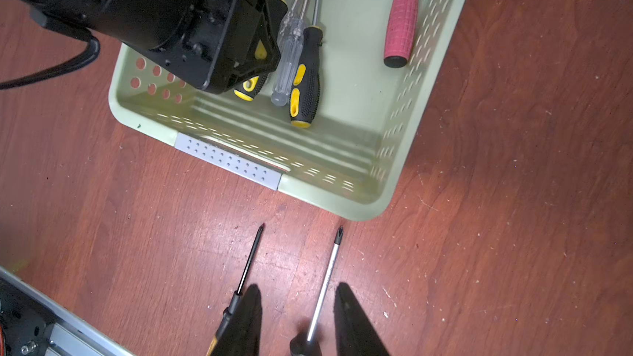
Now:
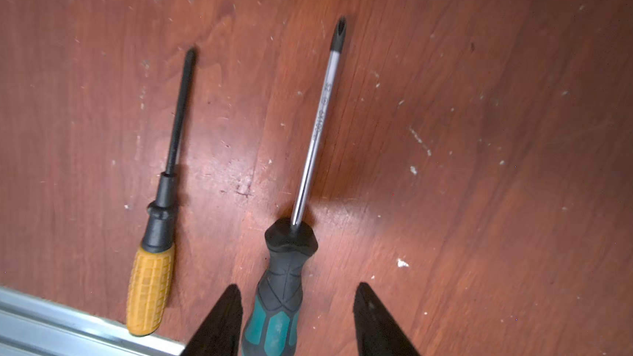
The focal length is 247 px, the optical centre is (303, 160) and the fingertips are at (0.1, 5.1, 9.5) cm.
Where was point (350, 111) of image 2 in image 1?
[347, 271]
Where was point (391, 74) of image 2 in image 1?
[370, 254]
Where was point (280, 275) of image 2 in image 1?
out of view
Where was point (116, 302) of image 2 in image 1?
out of view
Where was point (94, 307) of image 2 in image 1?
out of view
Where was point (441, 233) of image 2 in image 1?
out of view
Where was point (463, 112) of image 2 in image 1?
[415, 283]
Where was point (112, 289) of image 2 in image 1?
out of view
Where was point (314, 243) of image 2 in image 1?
[319, 355]
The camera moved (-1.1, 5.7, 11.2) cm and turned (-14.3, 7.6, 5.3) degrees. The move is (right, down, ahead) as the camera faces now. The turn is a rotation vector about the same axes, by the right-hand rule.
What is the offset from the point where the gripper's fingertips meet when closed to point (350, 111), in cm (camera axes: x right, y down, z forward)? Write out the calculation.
In image 1: (347, 271)
Lens distortion: small, but non-square pixels can throw off triangulation
Depth ≈ 13.2 cm
Right of the camera ≈ 2.5 cm
Down from the camera ≈ -2.4 cm
From the fingertips = (right, down, depth) - fingertips = (2.5, -2.4, 13.2) - (0.1, 5.1, 9.5) = (2.4, -7.5, 3.7) cm
Is that point where the fingertips would close? no
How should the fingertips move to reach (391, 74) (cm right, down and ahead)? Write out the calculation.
In image 1: (370, 254)
Lens distortion: small, but non-square pixels can throw off triangulation
Depth ≈ 12.6 cm
Right of the camera ≈ 4.5 cm
Down from the camera ≈ -4.1 cm
From the fingertips = (right, down, depth) - fingertips = (4.5, -4.1, 12.6) - (0.1, 5.1, 9.5) = (4.4, -9.2, 3.1) cm
Is that point where the fingertips would close? no
